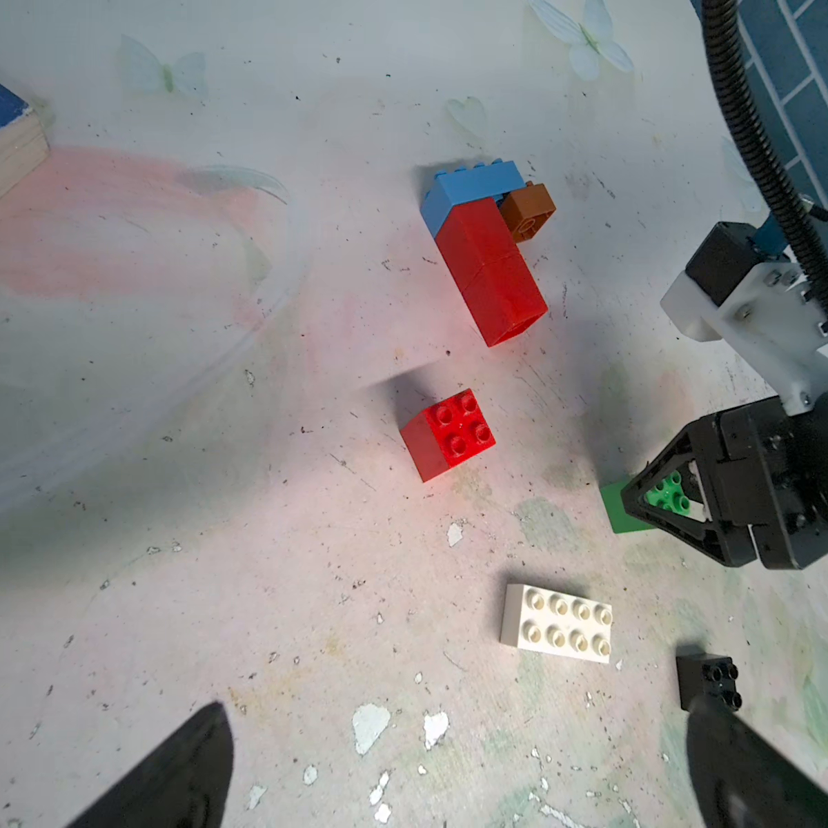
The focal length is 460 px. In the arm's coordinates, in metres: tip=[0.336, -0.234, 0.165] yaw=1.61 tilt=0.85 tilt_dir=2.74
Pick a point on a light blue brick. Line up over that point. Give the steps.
Light blue brick: at (462, 185)
Spot straight below the gripper: (325, 636)
Error right in the picture ~ 0.059 m
Error up in the picture ~ 0.244 m
Picture right, in the arm's axes = (cos(yaw), sin(yaw)) = (cos(1.61), sin(1.61)) = (-0.039, 0.999)
Picture up, in the arm's axes = (-sin(yaw), cos(yaw)) = (-0.999, -0.039)
Move = error right * picture right + error up * picture up = 0.059 * (-0.039, 0.999) + 0.244 * (-0.999, -0.039) = (-0.246, 0.049) m
New position = tip + move = (0.336, -0.234) + (-0.246, 0.049) = (0.090, -0.185) m
Length of the move = sqrt((-0.246)**2 + 0.049**2) = 0.251 m
Lined up already (within 0.02 m)? 0.251 >= 0.02, so no
